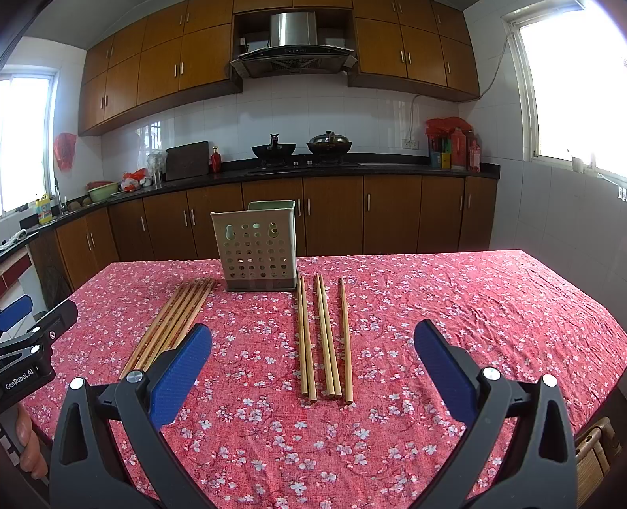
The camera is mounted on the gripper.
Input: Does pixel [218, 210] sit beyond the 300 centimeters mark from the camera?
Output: No.
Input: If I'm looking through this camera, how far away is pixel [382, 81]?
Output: 151 centimeters.
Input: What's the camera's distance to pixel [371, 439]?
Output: 17 centimeters.
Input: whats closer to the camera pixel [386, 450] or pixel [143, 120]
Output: Pixel [386, 450].
